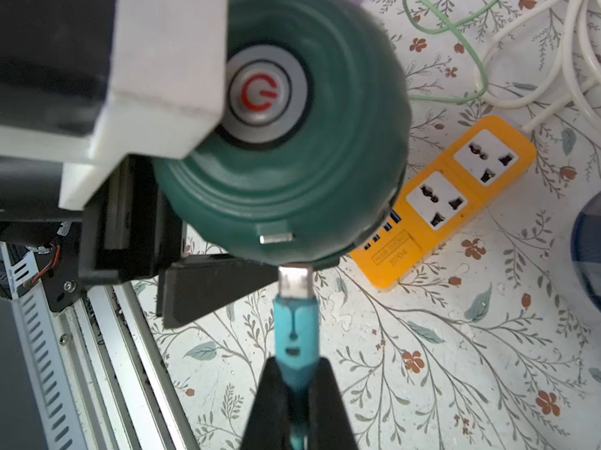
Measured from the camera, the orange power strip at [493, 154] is 10.5 in away.
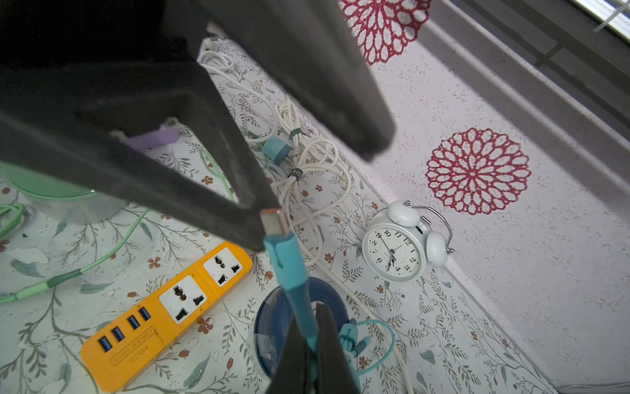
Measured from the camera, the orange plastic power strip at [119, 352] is 7.7 in away.
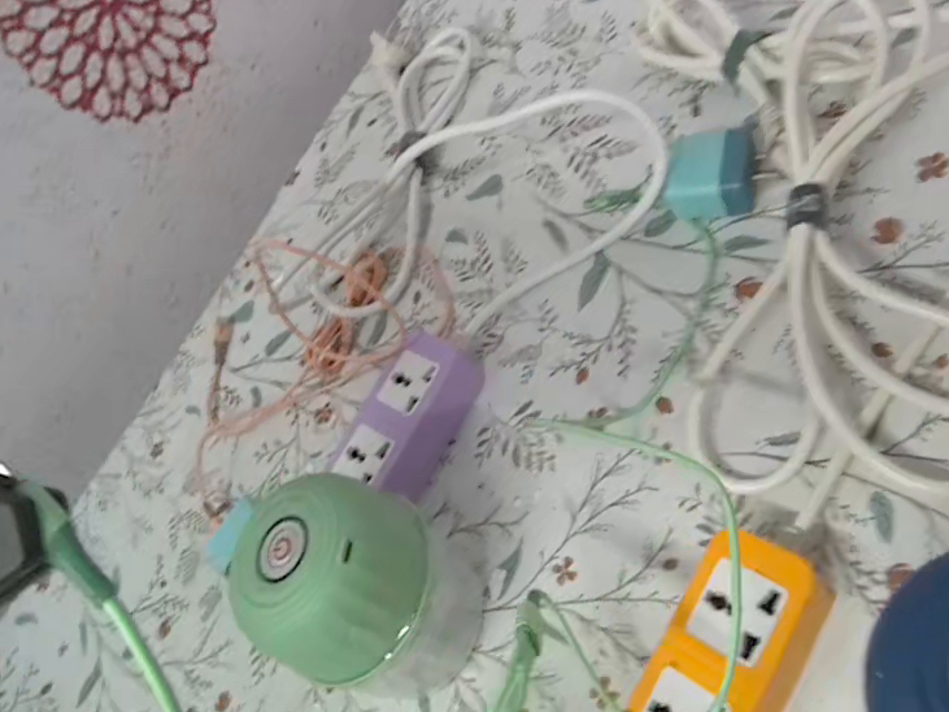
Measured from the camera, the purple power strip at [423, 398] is 20.1 in away.
